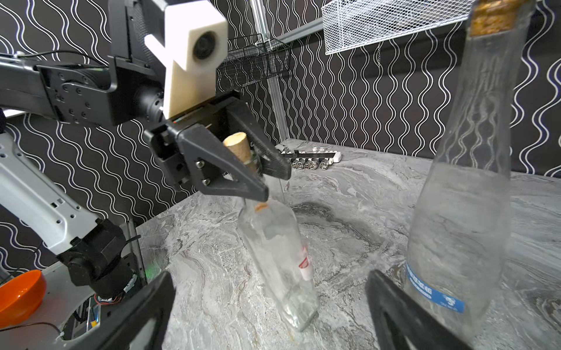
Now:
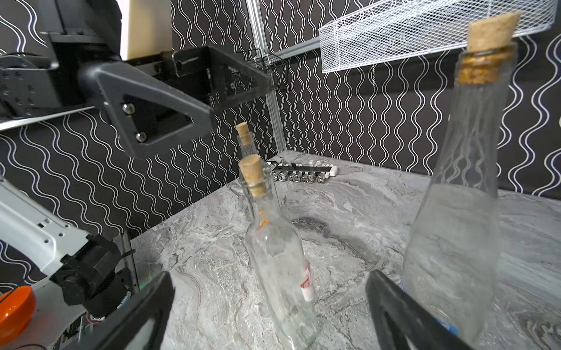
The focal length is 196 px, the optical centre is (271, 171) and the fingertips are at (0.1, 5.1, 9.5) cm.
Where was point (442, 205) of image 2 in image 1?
[448, 185]
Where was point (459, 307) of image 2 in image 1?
[465, 286]
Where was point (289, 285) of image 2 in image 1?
[289, 267]
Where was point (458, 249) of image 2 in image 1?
[465, 230]
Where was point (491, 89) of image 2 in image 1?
[506, 38]
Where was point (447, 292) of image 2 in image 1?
[453, 271]
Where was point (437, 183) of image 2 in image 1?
[442, 162]
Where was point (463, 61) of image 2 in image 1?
[476, 9]
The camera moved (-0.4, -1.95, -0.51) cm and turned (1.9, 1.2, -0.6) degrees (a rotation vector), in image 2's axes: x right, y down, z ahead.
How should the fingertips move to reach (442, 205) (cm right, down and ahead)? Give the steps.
Match in image 1: (448, 185)
Lens distortion: small, but non-square pixels can throw off triangulation
Depth by eye ≈ 17.7 cm
Right of the camera ≈ 15.4 cm
Down from the camera ≈ 2.9 cm
From the fingertips = (right, down, depth) − fingertips = (15.4, 2.9, 17.7) − (0.1, 5.1, 9.5) = (15.3, -2.2, 8.2) cm
If I closed now, would that point be between the fingertips? no
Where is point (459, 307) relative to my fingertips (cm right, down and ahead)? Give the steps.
Match in image 1: (465, 286)
Lens distortion: small, but non-square pixels can throw off triangulation
Depth by eye ≈ 18.7 cm
Right of the camera ≈ 18.0 cm
Down from the camera ≈ 12.2 cm
From the fingertips = (right, down, depth) − fingertips = (18.0, 12.2, 18.7) − (0.1, 5.1, 9.5) = (17.9, 7.1, 9.2) cm
If I closed now, would that point be between the fingertips? no
